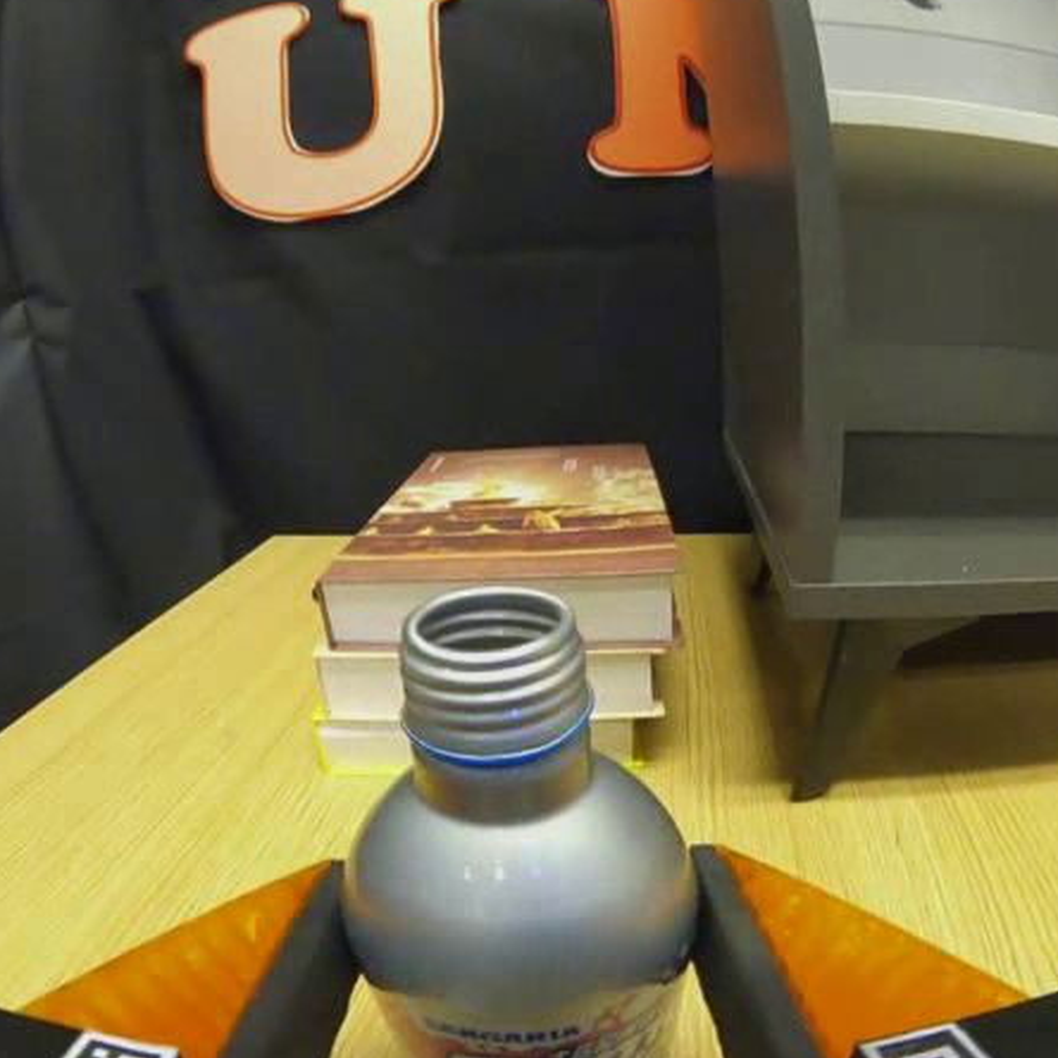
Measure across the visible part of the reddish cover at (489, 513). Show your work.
Physical span ≈ 17.2 cm
Edge pixels: (373, 517), (663, 509)
Span in the image = √((663 − 373)² + (517 − 509)²) = 290 px
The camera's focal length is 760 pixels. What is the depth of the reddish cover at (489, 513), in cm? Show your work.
Depth = focal length × physical span / span in the image = 760 × 17.2 / 290 = 45.1 cm
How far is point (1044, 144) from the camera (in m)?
0.198
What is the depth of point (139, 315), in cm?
79.9
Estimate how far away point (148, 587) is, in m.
0.871
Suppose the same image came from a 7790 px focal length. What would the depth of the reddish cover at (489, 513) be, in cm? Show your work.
Depth = focal length × physical span / span in the image = 7790 × 17.2 / 290 = 462.0 cm
